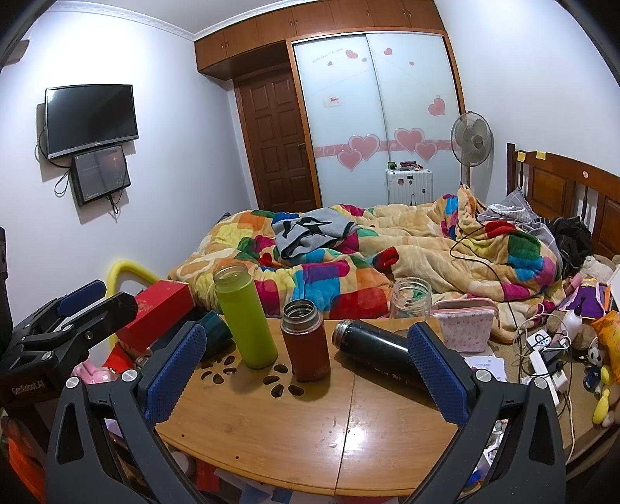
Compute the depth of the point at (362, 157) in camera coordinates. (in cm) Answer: 205.3 centimetres
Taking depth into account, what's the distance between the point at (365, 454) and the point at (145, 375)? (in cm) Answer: 28.3 centimetres
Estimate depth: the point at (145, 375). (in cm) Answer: 6.8 centimetres
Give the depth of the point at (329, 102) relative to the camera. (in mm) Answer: 1868 millimetres
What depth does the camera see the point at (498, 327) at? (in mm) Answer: 470 millimetres
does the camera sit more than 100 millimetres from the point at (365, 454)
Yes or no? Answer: yes
